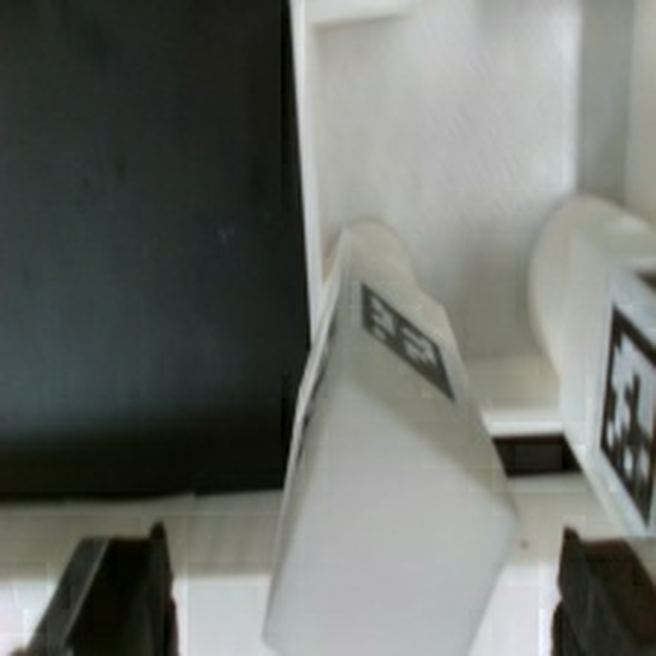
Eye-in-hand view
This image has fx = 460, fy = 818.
Question: Relative to the camera, is the black-and-white tag seen at (408, 341) farther off than the surface at (525, 127)? True or false?
Answer: false

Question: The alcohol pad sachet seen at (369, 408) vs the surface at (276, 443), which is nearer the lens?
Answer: no alcohol pad sachet visible

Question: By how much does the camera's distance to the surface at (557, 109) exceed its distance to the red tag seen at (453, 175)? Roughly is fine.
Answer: not in frame

Question: I need the depth offset of the surface at (314, 326) relative to the surface at (437, 631), please. Roughly is fine.
Answer: 56 millimetres

Question: how far away is the surface at (628, 180) from the surface at (197, 478)
Roughly is fine.
Answer: 155 millimetres

